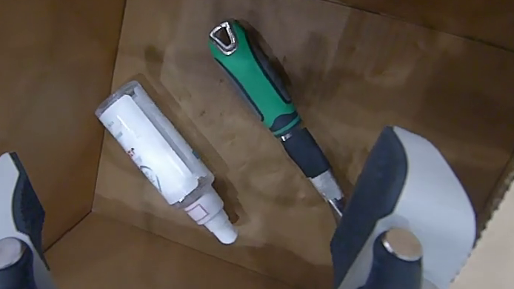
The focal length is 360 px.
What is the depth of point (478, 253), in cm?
26.2
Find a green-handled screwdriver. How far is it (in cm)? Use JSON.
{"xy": [234, 51], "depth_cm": 24.7}
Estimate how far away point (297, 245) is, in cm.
29.7
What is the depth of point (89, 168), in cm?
32.0
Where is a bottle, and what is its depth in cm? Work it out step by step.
Location: (129, 113)
Endpoints: (152, 184), (193, 151)
Span in pixels = sqrt((193 - 152)^2 + (184 - 151)^2) = 53 px
True span ≈ 4.0 cm
Distance = focal length * true span / span in pixels = 360 * 4.0 / 53 = 27.2 cm
